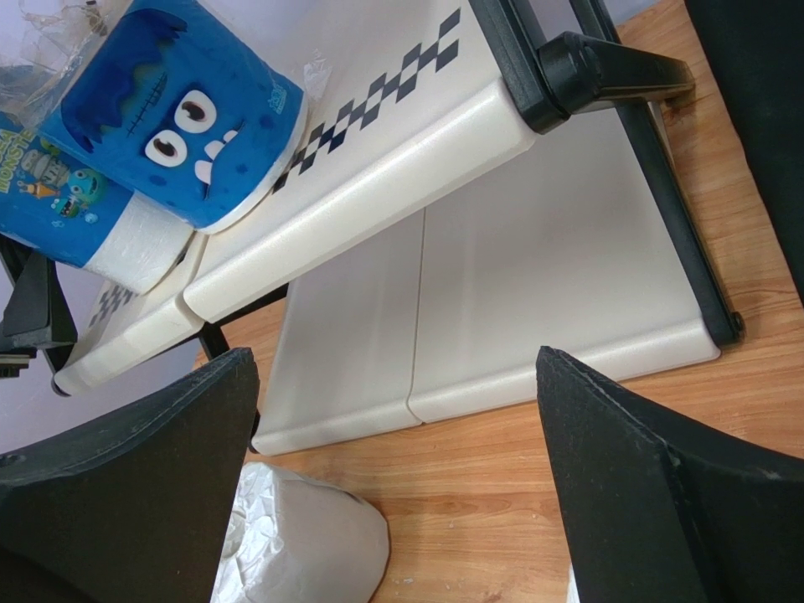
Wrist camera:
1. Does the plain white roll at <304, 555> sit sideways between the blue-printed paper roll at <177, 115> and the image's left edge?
No
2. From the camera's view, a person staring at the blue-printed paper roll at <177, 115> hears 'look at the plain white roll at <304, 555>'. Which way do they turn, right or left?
Right
